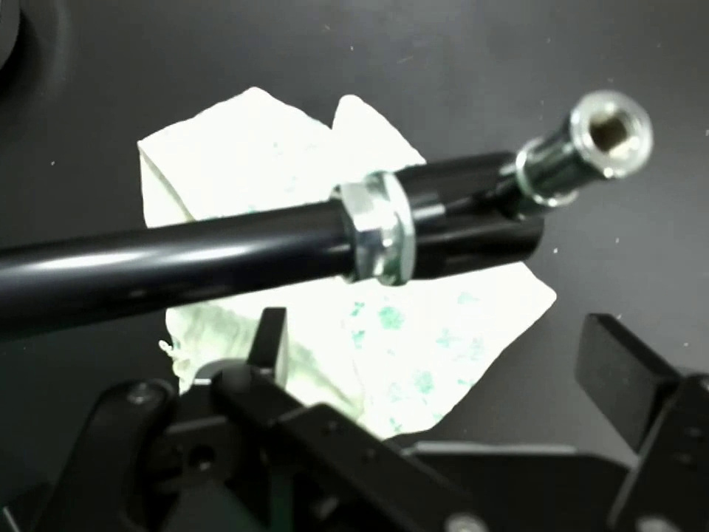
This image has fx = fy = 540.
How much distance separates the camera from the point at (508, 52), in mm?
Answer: 289 millimeters
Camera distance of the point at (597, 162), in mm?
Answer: 98 millimeters
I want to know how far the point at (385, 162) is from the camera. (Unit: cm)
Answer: 28.0 centimeters
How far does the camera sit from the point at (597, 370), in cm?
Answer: 15.2 centimeters
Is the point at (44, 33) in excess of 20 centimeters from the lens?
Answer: yes
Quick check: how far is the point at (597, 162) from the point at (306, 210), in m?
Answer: 0.063 meters
